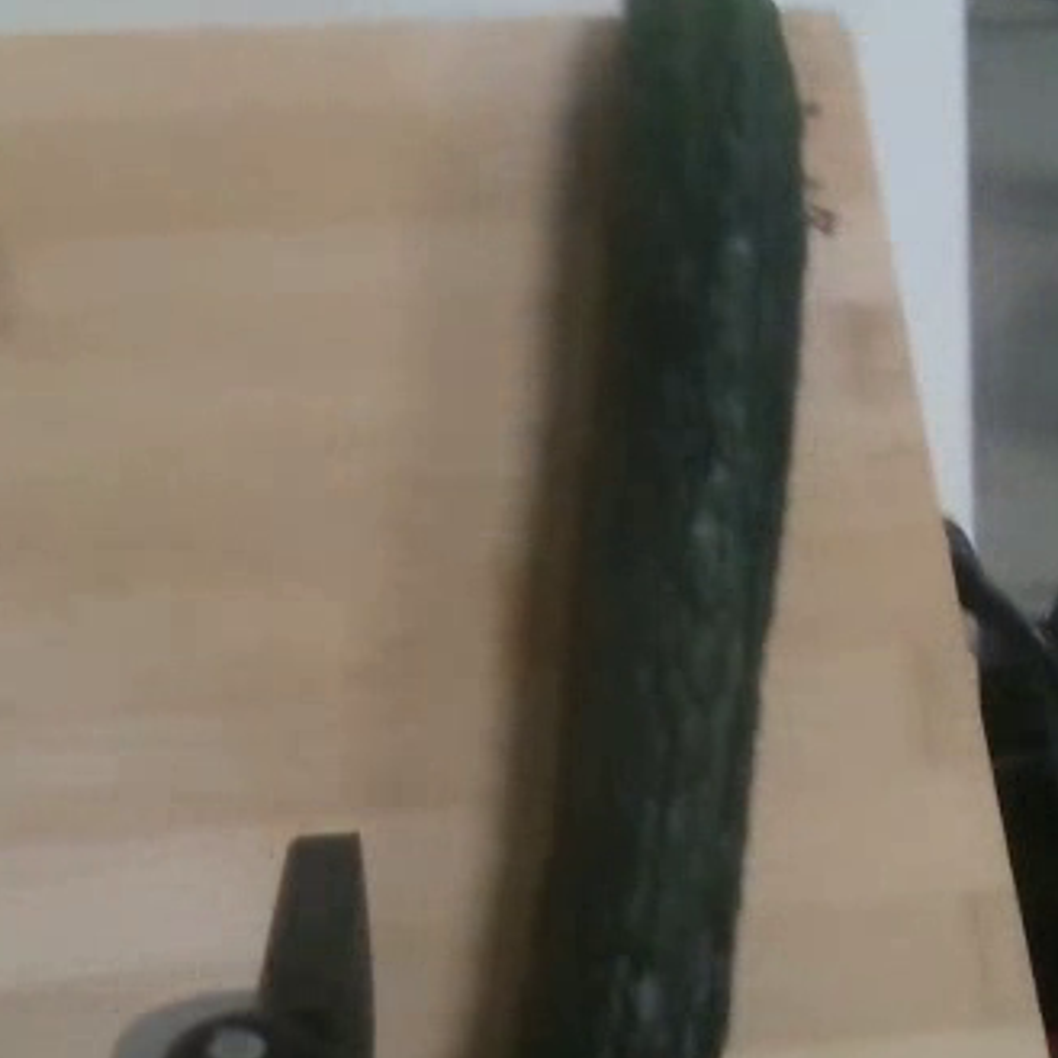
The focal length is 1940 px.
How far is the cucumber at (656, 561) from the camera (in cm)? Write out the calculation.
True size ≈ 3.5 cm
Opposite edges: (580, 553), (775, 574)
Size in the image = √((775 - 580)² + (574 - 553)²) = 196 px
Distance = focal length · true size / size in the image = 1940 · 3.5 / 196 = 34.6 cm
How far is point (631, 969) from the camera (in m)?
0.315
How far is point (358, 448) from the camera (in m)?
0.371
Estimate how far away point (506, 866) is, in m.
0.350
